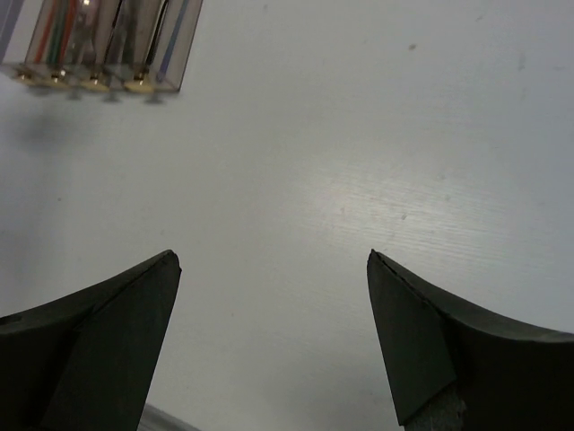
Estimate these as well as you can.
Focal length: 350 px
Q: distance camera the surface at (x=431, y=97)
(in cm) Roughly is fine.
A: Roughly 38 cm.
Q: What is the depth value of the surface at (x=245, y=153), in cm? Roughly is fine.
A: That's 44 cm.
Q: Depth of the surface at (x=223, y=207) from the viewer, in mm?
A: The surface at (x=223, y=207) sits about 435 mm away.
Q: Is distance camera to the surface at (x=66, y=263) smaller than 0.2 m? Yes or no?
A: No.
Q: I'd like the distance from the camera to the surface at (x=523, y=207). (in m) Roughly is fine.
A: Its depth is about 0.33 m.
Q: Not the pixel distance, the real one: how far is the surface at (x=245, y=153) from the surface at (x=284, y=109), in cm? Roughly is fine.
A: Best guess: 7 cm.
